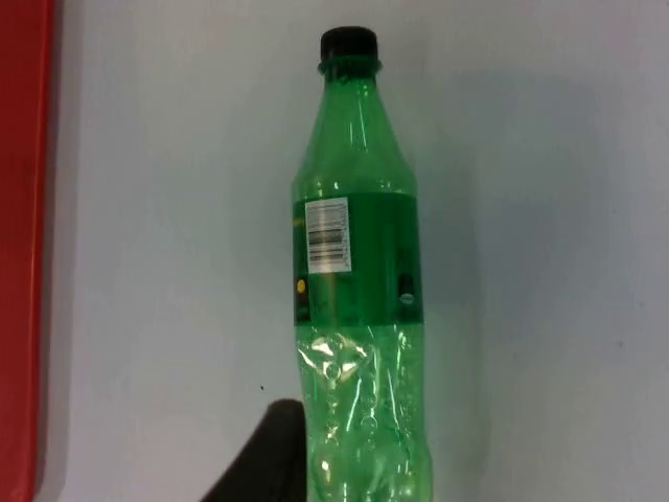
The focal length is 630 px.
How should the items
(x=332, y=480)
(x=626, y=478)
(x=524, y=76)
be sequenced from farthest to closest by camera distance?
1. (x=524, y=76)
2. (x=626, y=478)
3. (x=332, y=480)

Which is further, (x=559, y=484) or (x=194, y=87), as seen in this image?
(x=194, y=87)

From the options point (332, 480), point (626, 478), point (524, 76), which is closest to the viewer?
point (332, 480)

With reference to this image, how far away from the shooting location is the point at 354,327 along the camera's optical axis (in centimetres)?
28.7

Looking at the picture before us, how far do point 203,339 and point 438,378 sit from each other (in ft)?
0.42

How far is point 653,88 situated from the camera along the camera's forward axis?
35.3 centimetres

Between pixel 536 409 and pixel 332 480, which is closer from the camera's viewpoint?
pixel 332 480

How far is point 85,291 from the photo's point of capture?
0.35m

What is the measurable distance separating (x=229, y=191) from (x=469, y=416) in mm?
179

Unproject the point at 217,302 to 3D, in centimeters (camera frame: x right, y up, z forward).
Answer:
(-6.3, -1.8, 35.0)

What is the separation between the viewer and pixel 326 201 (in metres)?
0.30

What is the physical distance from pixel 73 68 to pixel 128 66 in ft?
0.10

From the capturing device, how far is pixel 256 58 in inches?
14.39

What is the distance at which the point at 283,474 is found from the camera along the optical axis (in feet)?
0.28

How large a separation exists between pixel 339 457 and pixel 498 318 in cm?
11.6

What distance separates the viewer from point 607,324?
339mm

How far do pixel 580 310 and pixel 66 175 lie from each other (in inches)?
11.50

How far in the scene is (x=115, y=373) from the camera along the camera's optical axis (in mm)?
348

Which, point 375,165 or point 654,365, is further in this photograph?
point 654,365

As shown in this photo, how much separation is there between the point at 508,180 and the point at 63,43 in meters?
0.27

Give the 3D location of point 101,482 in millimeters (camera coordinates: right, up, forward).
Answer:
(-123, -114, 342)

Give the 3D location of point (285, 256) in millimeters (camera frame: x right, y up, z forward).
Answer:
(-26, 7, 351)

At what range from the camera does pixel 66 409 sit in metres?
0.35
